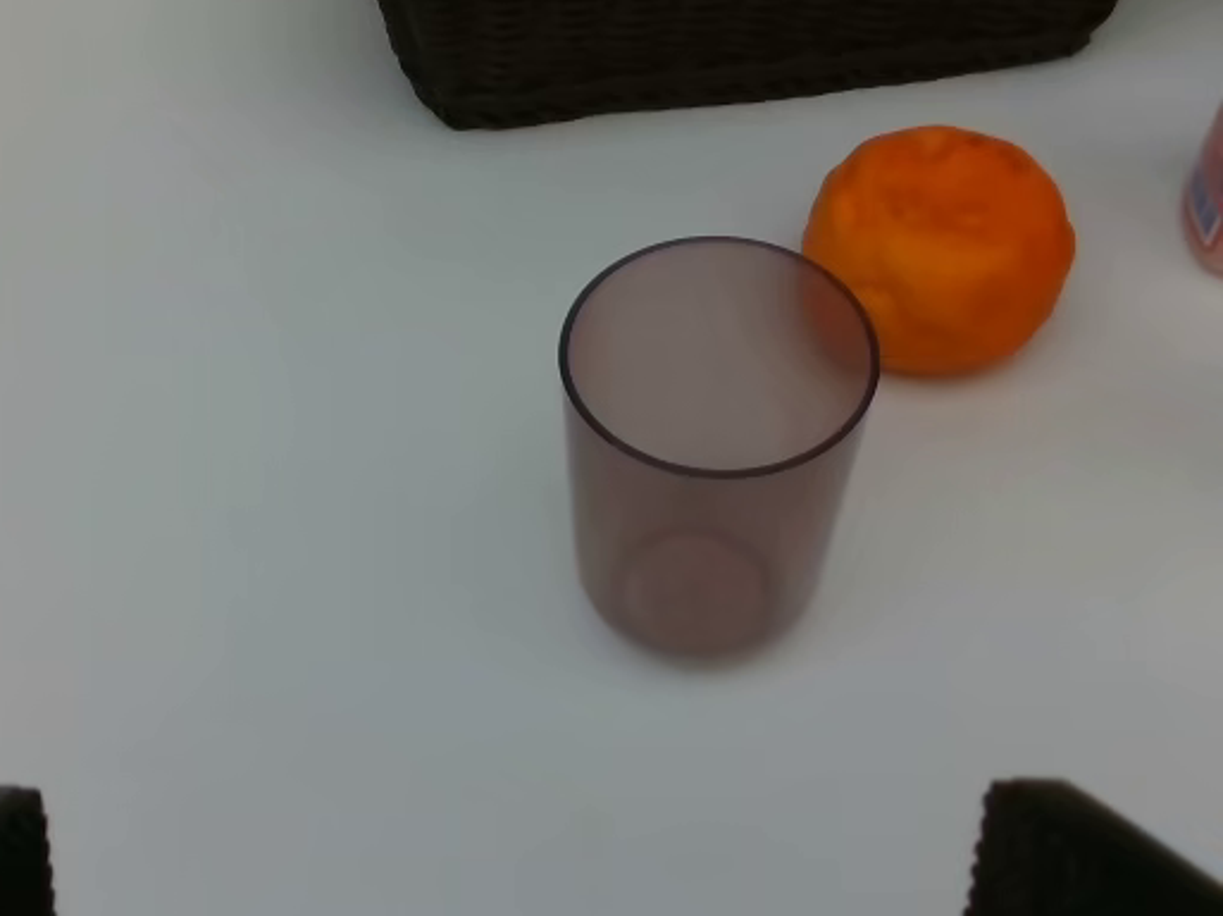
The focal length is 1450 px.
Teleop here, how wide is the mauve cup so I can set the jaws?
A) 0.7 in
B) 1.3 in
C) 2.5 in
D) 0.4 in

C)

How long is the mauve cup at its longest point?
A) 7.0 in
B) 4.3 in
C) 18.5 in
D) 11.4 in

B)

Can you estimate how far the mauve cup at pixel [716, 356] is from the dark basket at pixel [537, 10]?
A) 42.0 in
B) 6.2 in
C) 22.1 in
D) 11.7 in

B)

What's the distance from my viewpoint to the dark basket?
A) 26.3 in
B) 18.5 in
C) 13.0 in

B)

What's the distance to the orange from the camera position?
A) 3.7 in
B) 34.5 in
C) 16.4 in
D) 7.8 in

C)

